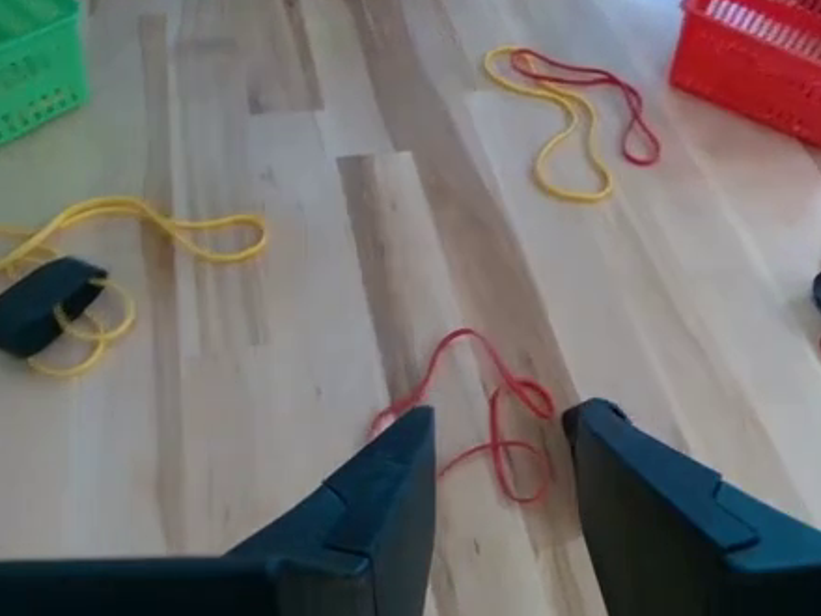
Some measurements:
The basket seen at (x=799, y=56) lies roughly 14.4 inches from the fingertips.
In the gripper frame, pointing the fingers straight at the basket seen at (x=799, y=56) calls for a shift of 7.7 inches to the right and 3.2 inches up.
